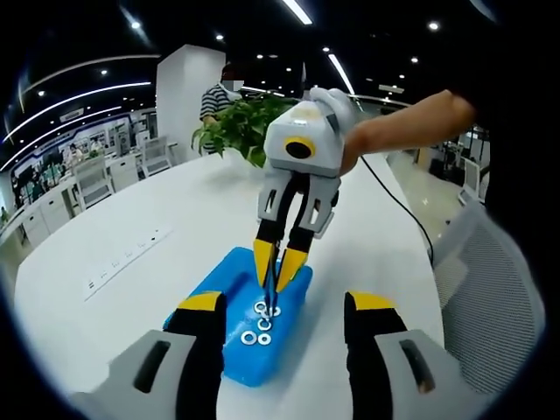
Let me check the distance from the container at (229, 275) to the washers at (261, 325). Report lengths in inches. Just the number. 3.5
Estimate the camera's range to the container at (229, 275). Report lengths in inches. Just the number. 9.9
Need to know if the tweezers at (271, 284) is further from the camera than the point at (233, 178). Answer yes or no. No.
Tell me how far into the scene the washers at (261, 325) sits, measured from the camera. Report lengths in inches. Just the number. 8.0
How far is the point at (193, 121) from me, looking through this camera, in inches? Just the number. 99.1
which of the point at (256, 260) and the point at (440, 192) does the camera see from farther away point at (440, 192)
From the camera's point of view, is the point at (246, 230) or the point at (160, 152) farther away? point at (160, 152)
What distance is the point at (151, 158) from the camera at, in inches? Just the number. 80.5
